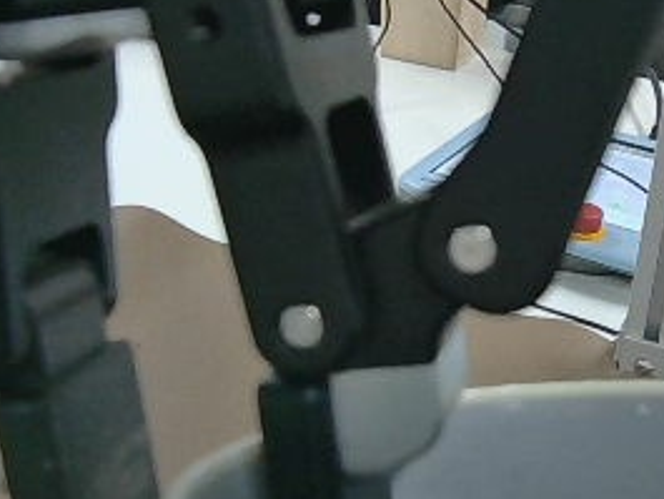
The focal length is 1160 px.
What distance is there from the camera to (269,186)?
128mm

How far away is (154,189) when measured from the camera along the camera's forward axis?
104.0cm

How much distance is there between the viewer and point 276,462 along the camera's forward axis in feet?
0.46

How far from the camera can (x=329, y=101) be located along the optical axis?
12.9 cm

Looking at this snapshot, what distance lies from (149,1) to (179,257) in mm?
609

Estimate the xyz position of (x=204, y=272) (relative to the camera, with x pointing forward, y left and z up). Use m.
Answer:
(0.714, 0.076, -0.014)

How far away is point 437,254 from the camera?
126mm

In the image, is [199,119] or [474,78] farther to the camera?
[474,78]

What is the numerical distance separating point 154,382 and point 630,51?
0.53 m

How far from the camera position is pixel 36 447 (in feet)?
0.49

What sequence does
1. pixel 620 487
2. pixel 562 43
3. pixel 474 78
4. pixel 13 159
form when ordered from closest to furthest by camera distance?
pixel 562 43, pixel 13 159, pixel 620 487, pixel 474 78

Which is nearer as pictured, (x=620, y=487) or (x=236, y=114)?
(x=236, y=114)

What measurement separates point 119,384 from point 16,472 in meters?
0.02

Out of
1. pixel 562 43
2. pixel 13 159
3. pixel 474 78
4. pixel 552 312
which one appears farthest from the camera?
pixel 474 78

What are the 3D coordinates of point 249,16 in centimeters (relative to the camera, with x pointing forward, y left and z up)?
(12.1, 0.8, 2.4)

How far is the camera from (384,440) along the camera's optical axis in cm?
13.5

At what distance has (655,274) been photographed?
0.58 meters

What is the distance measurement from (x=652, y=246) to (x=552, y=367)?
0.09 metres

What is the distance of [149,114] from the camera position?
1.18 metres

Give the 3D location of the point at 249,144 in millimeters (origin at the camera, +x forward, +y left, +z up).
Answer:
(127, 9, 11)

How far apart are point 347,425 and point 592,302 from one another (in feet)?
2.53

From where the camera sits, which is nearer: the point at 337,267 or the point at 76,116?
the point at 337,267
